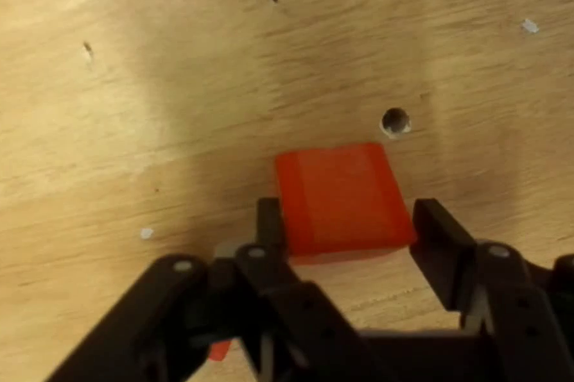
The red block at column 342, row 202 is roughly 1.5 inches across.
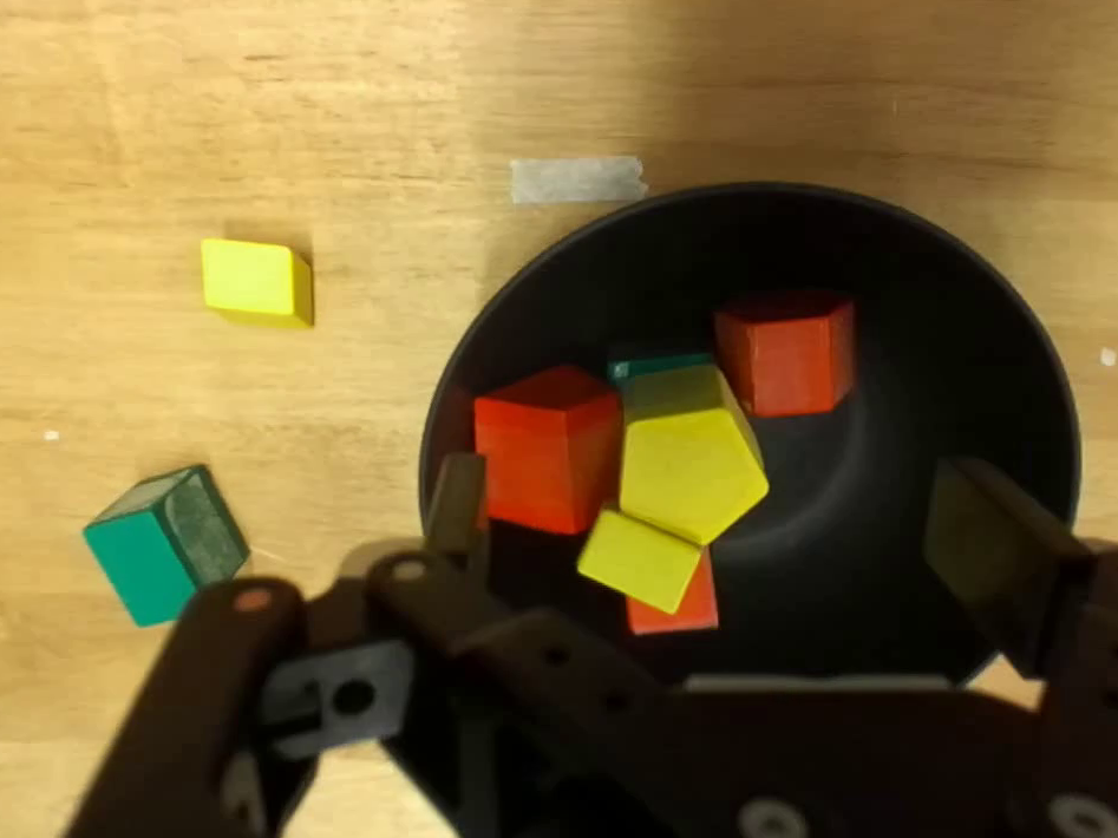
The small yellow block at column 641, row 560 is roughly 0.8 inches across.
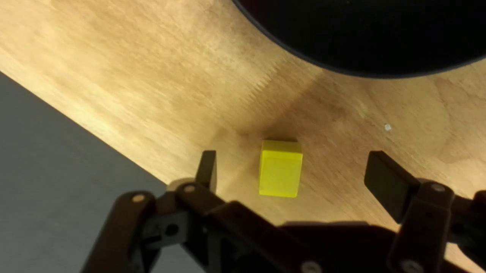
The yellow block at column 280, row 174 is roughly 1.1 inches across.
